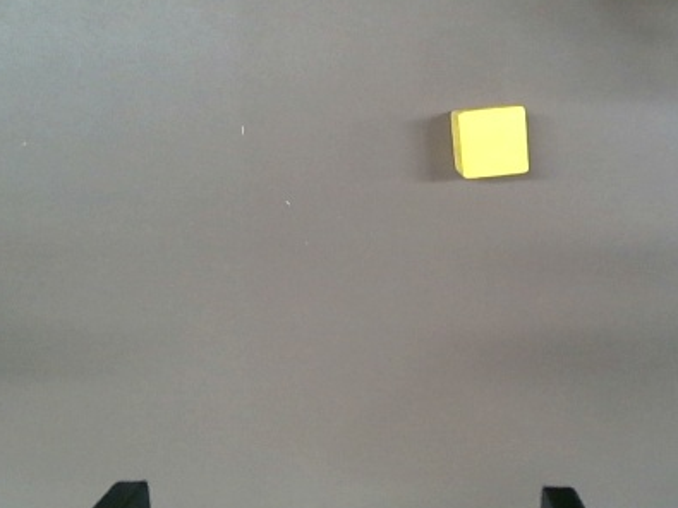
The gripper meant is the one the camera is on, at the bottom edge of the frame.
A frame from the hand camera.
Prompt: The yellow block at x=488, y=134 relative to the end effector axis, up/down, as seen from the wrist camera? Reply in plain English.
Response: In the gripper frame, the vertical correction needed to align with the yellow block at x=488, y=134 is 0.115 meters up.

Prompt: How far does the TCP still need to travel forward to reach the level of the yellow block at x=488, y=134? Reply in plain English.
Response: Ignoring sideways offset, the yellow block at x=488, y=134 is ahead of the fingertips along the tool axis by 0.341 meters.

Prompt: With respect to the gripper, is the yellow block at x=488, y=134 located on the left or on the right? Reply in plain English.
Response: To grasp the yellow block at x=488, y=134, the jaws have to slide right.

